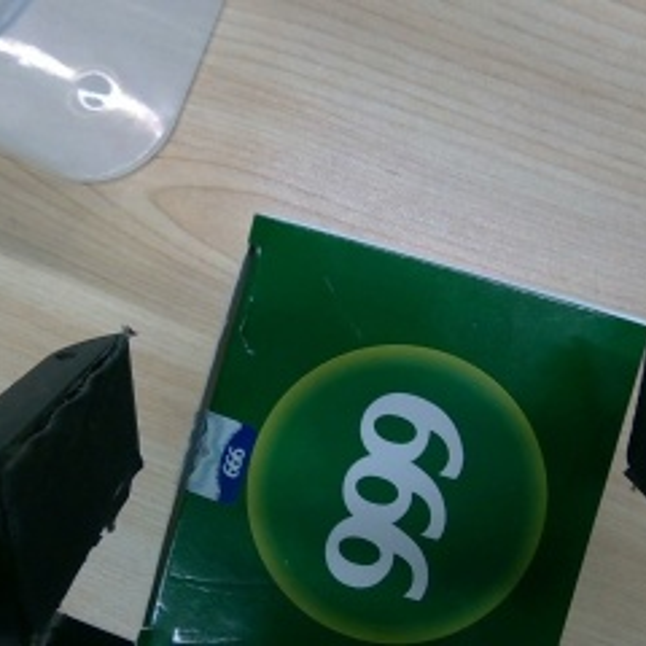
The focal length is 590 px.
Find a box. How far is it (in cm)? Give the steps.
Location: (421, 391)
Endpoints: (199, 428), (588, 535)
Size in the image = √((588 − 199)² + (535 − 428)²) = 403 px
Physical size ≈ 7.4 cm
Distance from the camera = focal length × physical size ÷ size in the image = 590 × 7.4 ÷ 403 = 10.8 cm
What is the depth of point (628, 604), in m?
0.180
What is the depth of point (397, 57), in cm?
18.1
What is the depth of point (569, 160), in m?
0.180
